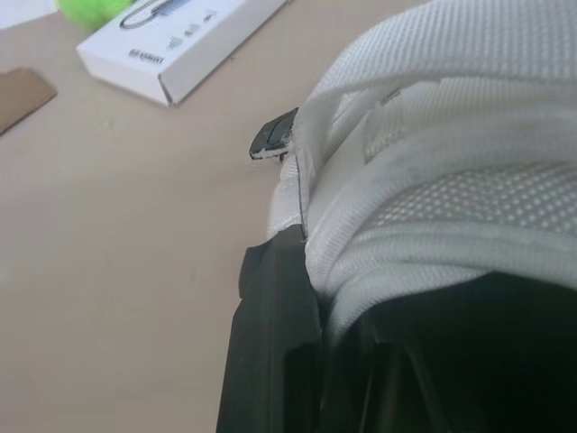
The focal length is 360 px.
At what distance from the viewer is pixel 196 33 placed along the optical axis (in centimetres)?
23.5

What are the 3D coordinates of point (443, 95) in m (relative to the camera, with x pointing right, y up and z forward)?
(0.026, 0.021, 0.061)

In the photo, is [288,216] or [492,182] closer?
[492,182]

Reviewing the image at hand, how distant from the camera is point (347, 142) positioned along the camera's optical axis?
0.08 metres

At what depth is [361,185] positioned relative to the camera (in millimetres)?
60

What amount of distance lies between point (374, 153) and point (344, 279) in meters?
0.02

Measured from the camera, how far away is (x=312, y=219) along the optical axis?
73 mm

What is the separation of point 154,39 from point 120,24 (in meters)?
0.05

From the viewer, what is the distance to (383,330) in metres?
0.05

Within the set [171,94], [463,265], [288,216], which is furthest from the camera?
[171,94]

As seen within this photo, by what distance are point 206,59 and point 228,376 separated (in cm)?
23.2

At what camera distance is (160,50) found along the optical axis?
230 millimetres

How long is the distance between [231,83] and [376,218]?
0.22m

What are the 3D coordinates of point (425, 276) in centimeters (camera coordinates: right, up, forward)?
(2.0, -0.9, 5.3)

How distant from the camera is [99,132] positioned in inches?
9.79

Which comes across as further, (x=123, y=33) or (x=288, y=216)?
(x=123, y=33)

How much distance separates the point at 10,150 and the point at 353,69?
11.55 inches

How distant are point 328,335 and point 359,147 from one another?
3.6cm

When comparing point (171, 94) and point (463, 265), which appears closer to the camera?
point (463, 265)

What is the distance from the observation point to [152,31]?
24.7 cm

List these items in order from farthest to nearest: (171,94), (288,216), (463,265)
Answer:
(171,94)
(288,216)
(463,265)

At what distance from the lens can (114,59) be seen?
237 mm

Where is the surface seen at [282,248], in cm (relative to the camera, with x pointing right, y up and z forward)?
(-0.2, -0.7, 7.1)
